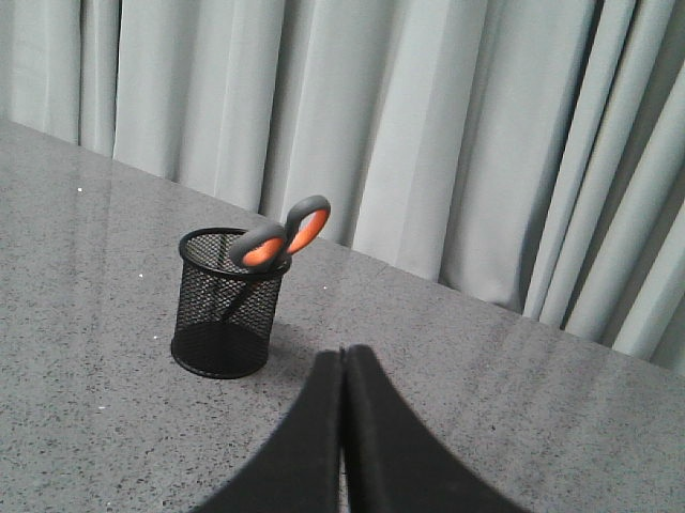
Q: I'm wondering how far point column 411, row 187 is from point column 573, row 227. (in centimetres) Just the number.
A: 19.8
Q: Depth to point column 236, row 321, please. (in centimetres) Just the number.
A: 40.4
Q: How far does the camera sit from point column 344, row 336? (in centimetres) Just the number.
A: 52.0
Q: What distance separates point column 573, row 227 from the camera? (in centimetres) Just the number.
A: 62.9
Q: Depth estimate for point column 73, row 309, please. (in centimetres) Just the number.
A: 46.1
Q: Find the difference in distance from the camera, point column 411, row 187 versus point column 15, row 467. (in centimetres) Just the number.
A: 35.6
